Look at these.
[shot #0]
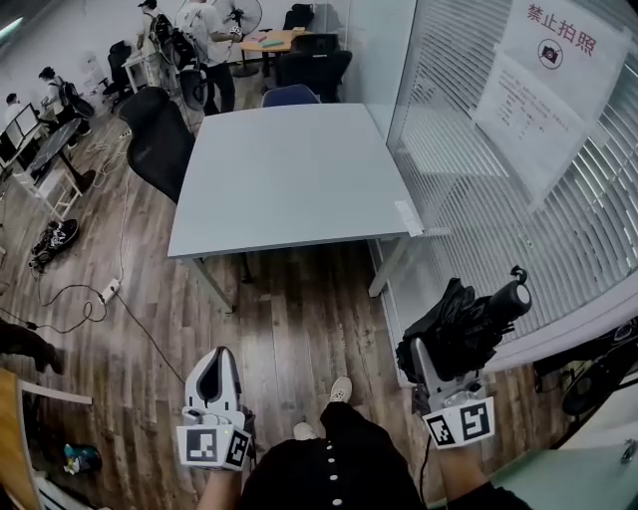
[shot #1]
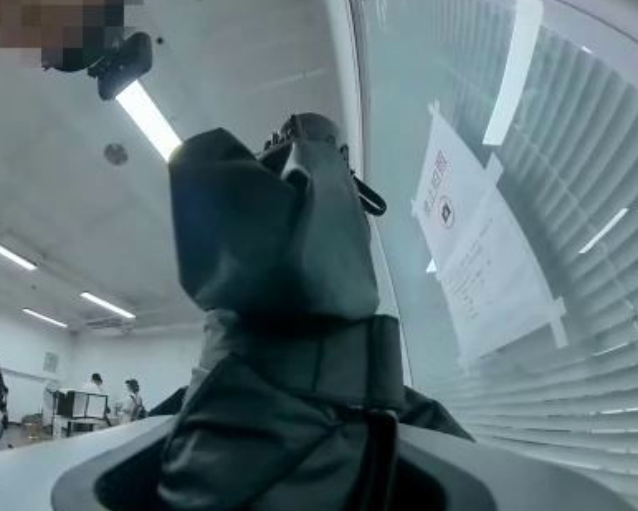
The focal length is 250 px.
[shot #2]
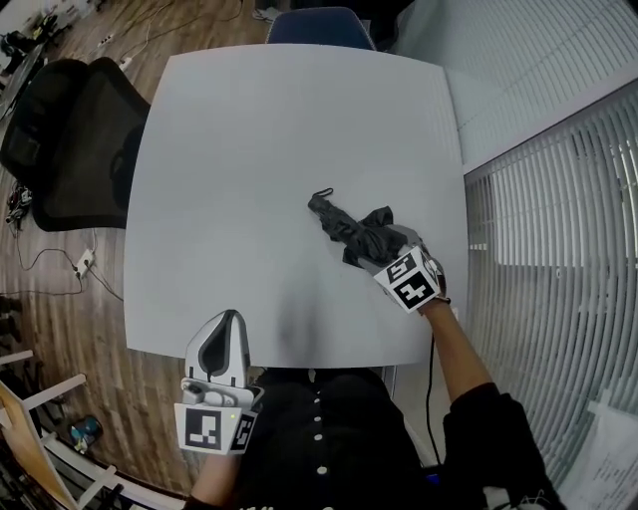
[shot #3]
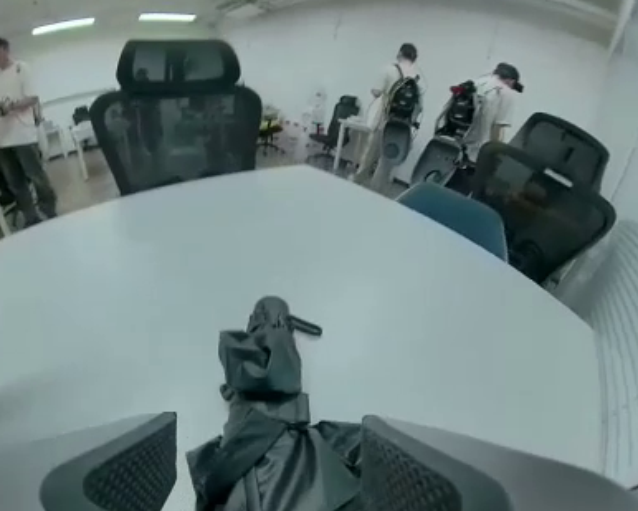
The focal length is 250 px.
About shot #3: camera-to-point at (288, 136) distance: 4.37 m
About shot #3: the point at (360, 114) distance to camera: 3.76 m
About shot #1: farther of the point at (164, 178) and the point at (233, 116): The point at (164, 178)
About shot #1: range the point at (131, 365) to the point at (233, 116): 5.49 m
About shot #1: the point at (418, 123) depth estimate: 0.62 m
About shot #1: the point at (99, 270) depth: 3.70 m
